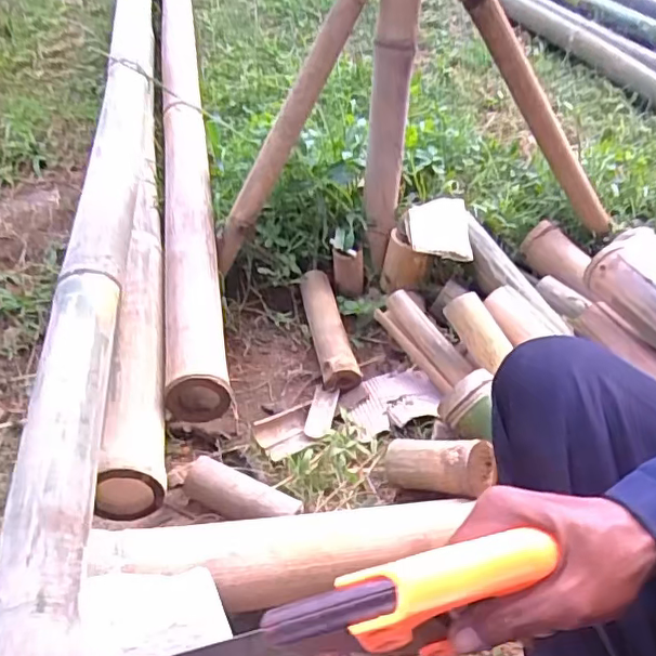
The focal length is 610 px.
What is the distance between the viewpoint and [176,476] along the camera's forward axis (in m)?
0.743

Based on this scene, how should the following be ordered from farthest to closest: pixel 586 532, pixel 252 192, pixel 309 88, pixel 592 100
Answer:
pixel 592 100, pixel 252 192, pixel 309 88, pixel 586 532

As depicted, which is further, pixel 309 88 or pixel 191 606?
pixel 309 88

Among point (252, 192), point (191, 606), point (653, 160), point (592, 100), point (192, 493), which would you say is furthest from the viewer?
point (592, 100)

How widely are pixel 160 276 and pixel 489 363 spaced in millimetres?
459

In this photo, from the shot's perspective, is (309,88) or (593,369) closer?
(593,369)

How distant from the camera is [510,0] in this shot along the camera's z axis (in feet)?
5.856

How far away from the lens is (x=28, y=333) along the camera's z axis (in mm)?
922

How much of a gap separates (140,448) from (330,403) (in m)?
0.300

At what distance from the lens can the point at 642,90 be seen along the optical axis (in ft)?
4.616

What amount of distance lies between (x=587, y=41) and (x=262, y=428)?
134.3cm

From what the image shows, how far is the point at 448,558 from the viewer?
28.7 centimetres

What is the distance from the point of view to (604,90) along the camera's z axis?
142.1cm

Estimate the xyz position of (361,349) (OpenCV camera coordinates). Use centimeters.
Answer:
(5.4, 3.6, 97.0)

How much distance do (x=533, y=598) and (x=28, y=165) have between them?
1.180m

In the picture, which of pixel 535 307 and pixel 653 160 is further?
pixel 653 160

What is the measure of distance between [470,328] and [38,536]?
0.554 m

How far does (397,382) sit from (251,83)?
2.743ft

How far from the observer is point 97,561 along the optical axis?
0.532 meters

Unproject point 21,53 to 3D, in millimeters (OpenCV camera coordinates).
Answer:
(-703, -624, 1547)

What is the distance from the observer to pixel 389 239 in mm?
1003

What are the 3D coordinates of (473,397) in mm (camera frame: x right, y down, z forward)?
(179, 86, 731)

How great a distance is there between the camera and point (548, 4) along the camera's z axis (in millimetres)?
1756
